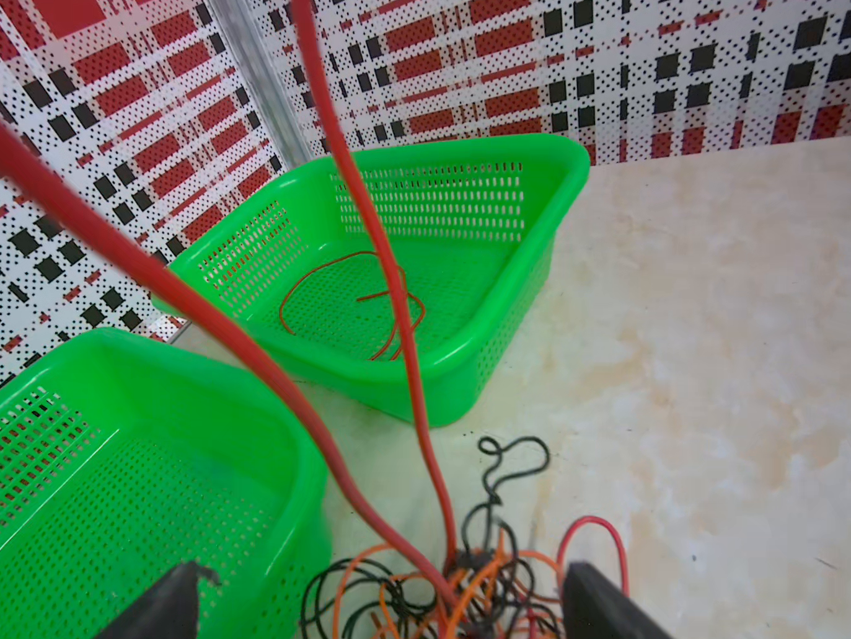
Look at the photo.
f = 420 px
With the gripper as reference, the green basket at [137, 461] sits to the left.
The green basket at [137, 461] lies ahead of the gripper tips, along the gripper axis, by 24.7 cm.
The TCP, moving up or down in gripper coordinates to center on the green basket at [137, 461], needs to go 17.9 cm down.
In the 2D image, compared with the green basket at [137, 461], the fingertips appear lower.
